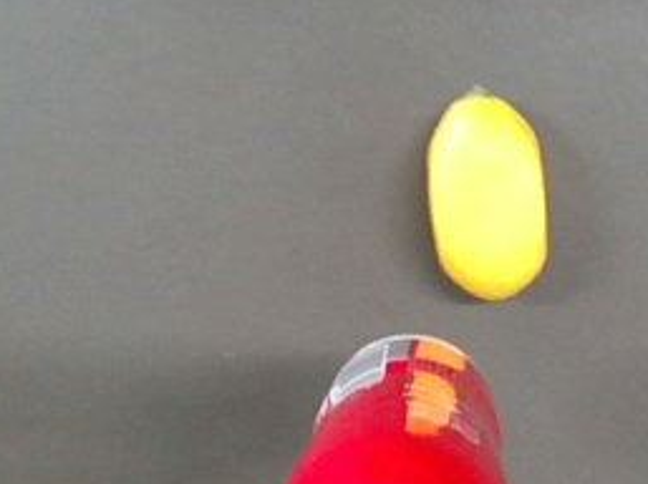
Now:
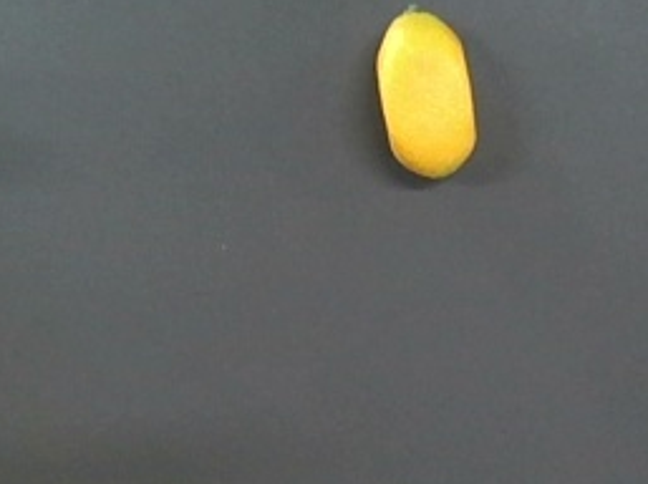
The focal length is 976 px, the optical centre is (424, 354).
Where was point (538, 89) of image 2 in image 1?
[626, 193]
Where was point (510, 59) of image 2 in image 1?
[595, 154]
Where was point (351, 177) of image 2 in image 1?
[389, 283]
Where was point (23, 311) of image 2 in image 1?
out of view
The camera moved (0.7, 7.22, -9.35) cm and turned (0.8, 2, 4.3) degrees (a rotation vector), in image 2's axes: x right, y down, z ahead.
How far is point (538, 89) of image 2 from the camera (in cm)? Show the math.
Match in image 1: (626, 193)
Lens distortion: small
Corrected for the turn = (626, 193) rotated by (-0.8, -2, -4.3) degrees = (578, 195)
Shift in y = 195 - 89 = 106 px
Pixels from centre = 195 - 354 = -159 px
Depth = (focal length × move down - pixels from centre × move ahead) / shift = (976 × 7.22 - (-159) × (-9.35)) / 106 = (7046.72 - 1486.65) / 106 = 5560.07 / 106 = 52.5 cm
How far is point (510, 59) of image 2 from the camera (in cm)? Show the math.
Match in image 1: (595, 154)
Lens distortion: small
Corrected for the turn = (595, 154) rotated by (-0.8, -2, -4.3) degrees = (545, 158)
Shift in y = 158 - 59 = 99 px
Pixels from centre = 158 - 354 = -196 px
Depth = (focal length × move down - pixels from centre × move ahead) / shift = (976 × 7.22 - (-196) × (-9.35)) / 99 = (7046.72 - 1832.6) / 99 = 5214.12 / 99 = 52.7 cm
